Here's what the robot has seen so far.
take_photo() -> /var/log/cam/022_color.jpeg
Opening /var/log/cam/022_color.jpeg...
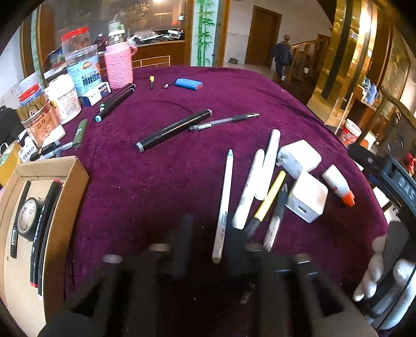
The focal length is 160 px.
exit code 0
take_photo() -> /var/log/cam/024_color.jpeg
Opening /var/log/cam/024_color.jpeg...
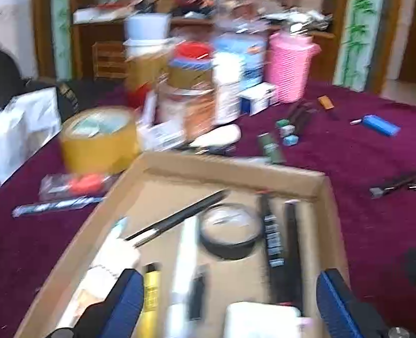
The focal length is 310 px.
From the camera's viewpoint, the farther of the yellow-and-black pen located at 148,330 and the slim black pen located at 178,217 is the slim black pen.
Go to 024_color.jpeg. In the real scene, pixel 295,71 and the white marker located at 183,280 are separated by 48.2cm, point to point.
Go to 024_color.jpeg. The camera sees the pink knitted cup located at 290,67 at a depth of 56.9cm.
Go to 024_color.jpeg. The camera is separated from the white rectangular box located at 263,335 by 17.5cm.
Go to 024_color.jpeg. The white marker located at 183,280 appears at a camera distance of 23.3cm.
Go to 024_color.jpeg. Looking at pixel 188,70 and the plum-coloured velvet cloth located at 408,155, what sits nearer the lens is pixel 188,70.
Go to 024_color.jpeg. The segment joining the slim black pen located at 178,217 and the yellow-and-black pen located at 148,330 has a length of 12.2cm.
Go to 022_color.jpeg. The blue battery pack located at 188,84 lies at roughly 35.9cm from the camera.
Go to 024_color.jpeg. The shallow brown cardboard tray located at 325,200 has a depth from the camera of 28.6cm.
